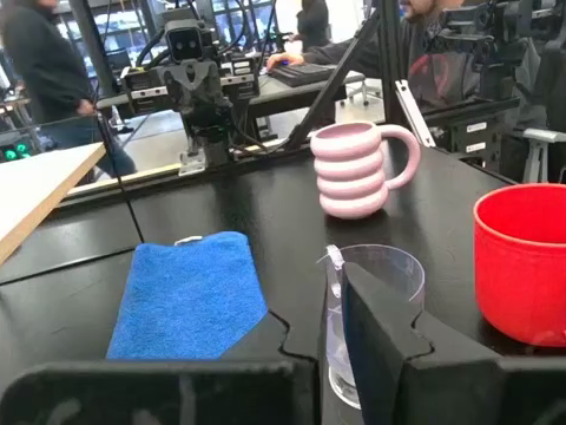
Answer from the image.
Estimate how much forward motion is left before the fingertips draw level with the lilac mug at (351, 183). No need to be exact.
344mm
Relative to the gripper, how far over to the left or right is the lilac mug at (351, 183)? No need to be exact.
right by 52mm
how far is the cup at (388, 263) off the gripper centerline, left or right? No need to be exact.
right by 49mm
How far away is the red mug at (551, 228) from the hand's fingertips? No need to be exact.
250mm
Suppose you drive the end effector forward by 50mm. Would you still come up short of the cup at (388, 263)? True or false?
true
